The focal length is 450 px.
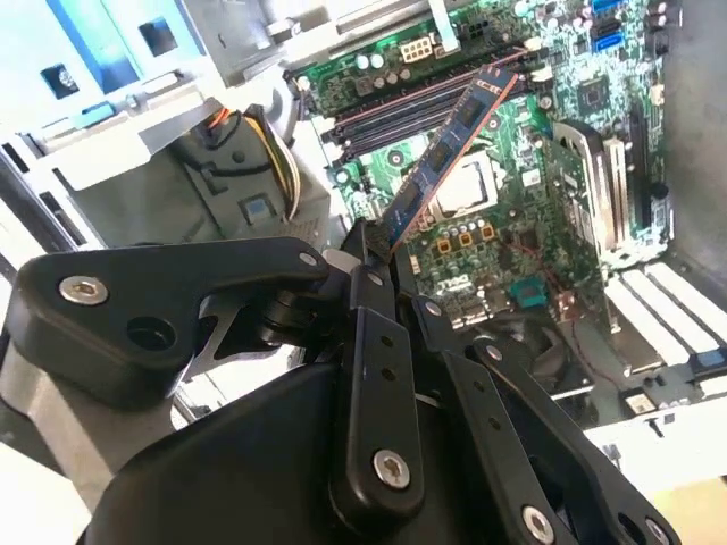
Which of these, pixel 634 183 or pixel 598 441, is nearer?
pixel 598 441

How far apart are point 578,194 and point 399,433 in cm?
27.7

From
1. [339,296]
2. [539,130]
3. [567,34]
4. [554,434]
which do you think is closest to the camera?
[554,434]

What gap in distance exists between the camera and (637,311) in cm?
35.1

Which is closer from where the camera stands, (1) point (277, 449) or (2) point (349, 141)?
(1) point (277, 449)

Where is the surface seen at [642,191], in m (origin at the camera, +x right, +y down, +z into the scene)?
(0.221, -0.064, 0.352)

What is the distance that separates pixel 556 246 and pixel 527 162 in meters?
0.08

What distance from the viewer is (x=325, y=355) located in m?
0.10

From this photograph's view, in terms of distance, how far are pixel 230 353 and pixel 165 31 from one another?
0.13m

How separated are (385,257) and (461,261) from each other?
10.10 inches

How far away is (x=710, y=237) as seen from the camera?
328mm

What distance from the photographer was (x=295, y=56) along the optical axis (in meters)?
0.31

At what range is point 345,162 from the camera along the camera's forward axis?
1.113 ft

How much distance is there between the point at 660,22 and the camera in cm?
28.9

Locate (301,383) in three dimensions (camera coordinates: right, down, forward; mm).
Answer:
(-11, 20, 79)

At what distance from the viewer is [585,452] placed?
0.09 metres

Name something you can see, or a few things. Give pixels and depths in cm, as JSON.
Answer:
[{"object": "motherboard", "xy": [500, 274], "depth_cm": 39.4}, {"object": "processor socket", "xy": [471, 187], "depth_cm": 34.9}]

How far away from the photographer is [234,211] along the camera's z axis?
1.221 ft
